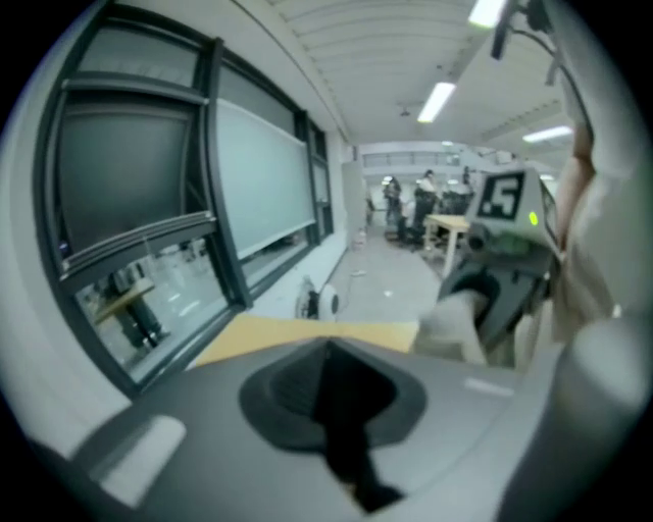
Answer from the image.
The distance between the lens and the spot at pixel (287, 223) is 166.6 centimetres.
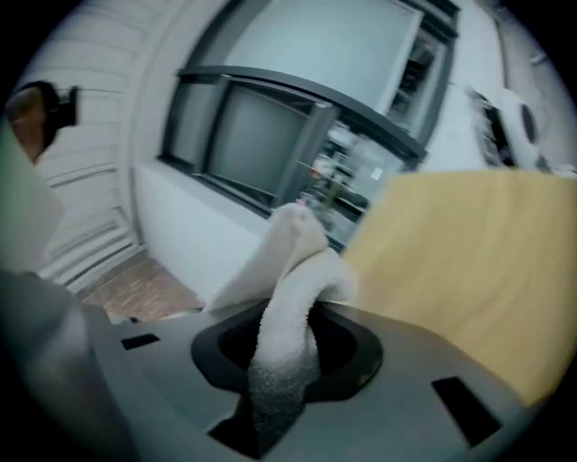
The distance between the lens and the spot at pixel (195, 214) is 83.9 centimetres.
